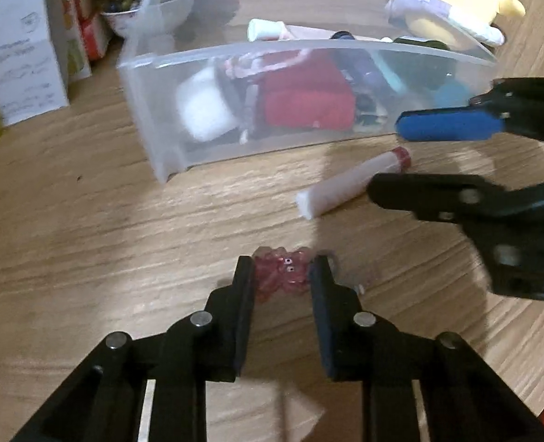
(1) Which lies at a shorter distance from the camera: point (395, 281) or point (198, 332)?
[a] point (198, 332)
[b] point (395, 281)
Solution: [a] point (198, 332)
(2) Which lies at a shorter distance from the camera: point (80, 257) or point (332, 423)?
[a] point (80, 257)
[b] point (332, 423)
Solution: [b] point (332, 423)
(3) Which lies at a shorter distance from the camera: point (220, 406) or point (135, 271)?
[a] point (135, 271)
[b] point (220, 406)
Solution: [b] point (220, 406)
